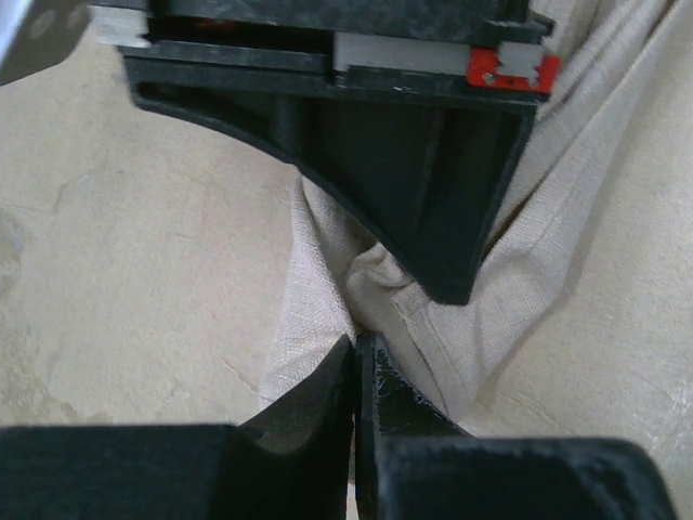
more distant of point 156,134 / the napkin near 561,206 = point 156,134
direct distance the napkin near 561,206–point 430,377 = 0.075 metres
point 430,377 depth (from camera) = 0.165 metres
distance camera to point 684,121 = 0.153 metres
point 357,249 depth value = 0.165 metres
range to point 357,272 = 0.161 metres
